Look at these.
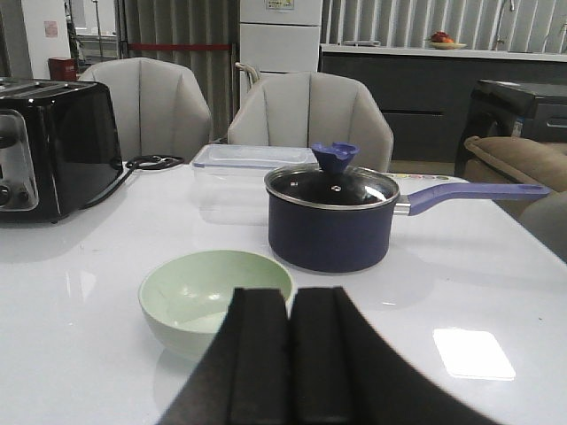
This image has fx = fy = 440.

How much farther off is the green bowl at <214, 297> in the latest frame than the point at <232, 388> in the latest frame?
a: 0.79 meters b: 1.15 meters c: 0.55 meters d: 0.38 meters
d
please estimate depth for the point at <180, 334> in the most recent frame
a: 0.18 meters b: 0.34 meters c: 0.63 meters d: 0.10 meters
b
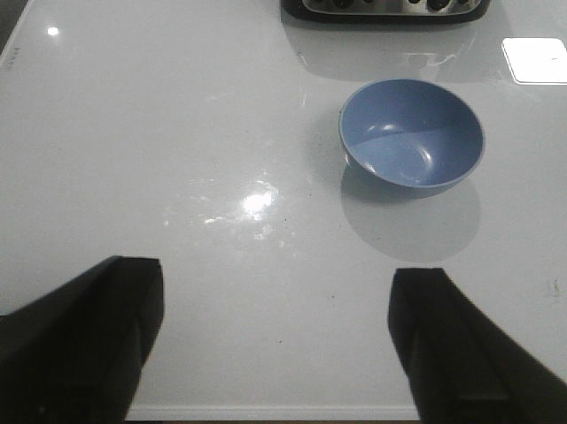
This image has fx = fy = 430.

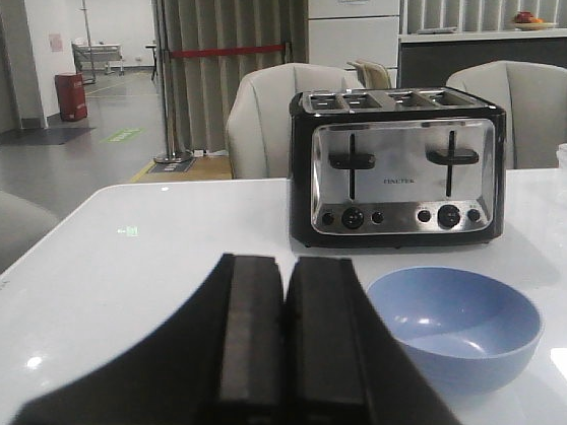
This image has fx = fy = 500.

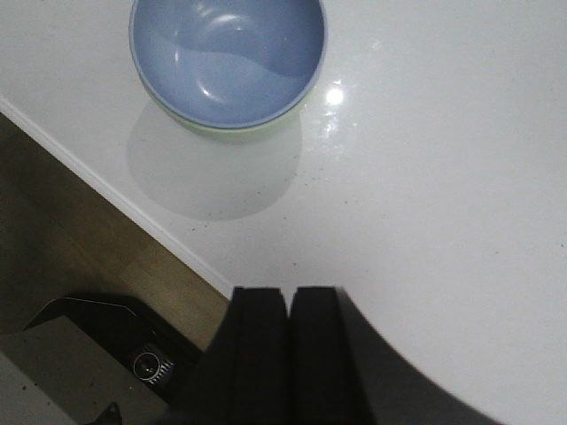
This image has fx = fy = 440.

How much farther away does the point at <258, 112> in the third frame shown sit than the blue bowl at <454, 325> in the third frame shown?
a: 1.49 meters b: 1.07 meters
b
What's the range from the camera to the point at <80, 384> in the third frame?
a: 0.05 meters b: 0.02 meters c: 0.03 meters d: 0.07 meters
d
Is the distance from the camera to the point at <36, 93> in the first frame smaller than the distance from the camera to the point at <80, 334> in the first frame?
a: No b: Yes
a
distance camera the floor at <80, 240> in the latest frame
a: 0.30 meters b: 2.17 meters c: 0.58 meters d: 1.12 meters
d
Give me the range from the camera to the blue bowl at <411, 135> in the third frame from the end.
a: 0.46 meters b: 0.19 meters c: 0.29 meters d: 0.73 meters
a
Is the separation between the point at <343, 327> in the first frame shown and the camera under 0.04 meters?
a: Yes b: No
b
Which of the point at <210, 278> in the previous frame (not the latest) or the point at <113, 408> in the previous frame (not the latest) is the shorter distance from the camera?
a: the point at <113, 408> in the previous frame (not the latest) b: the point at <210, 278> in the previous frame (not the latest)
a
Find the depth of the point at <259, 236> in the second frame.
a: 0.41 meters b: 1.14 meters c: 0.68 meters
a
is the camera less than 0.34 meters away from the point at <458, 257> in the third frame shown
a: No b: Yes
a
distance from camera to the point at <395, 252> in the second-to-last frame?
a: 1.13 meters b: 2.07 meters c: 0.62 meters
c
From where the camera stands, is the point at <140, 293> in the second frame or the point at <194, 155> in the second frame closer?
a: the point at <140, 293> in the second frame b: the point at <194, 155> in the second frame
a
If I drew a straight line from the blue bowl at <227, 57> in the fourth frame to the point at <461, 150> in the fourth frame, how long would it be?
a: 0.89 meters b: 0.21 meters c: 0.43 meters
b
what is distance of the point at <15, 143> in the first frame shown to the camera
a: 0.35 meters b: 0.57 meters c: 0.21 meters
b
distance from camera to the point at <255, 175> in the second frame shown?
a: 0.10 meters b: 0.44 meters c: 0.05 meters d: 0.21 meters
b
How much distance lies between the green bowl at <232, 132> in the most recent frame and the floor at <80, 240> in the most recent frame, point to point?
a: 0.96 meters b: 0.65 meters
a
